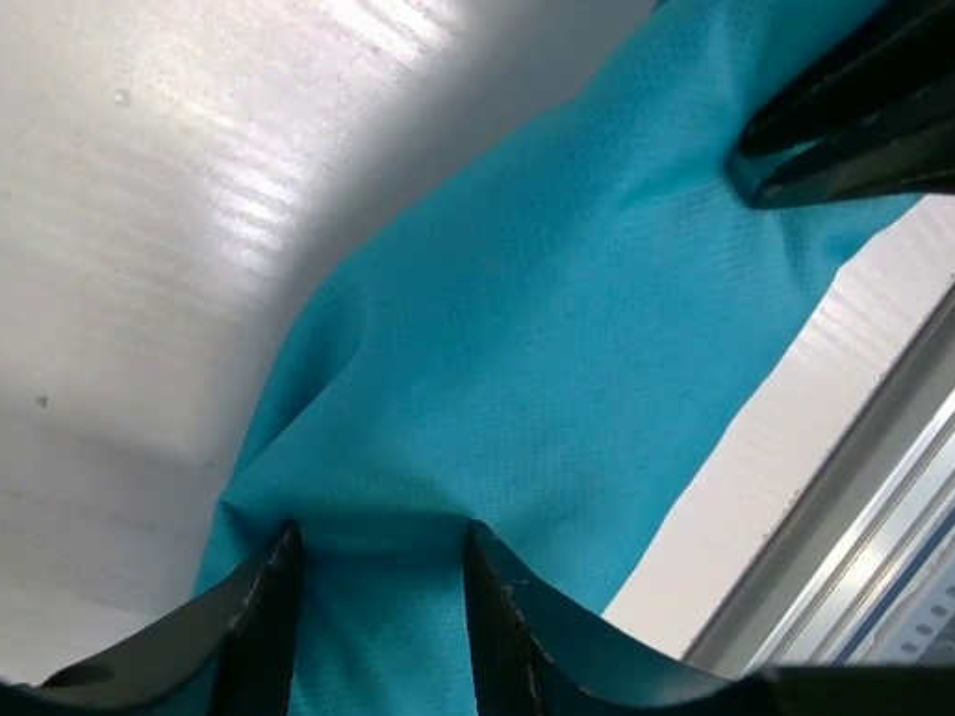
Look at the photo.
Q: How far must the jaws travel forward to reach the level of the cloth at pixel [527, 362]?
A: 1.6 cm.
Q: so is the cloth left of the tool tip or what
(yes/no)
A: No.
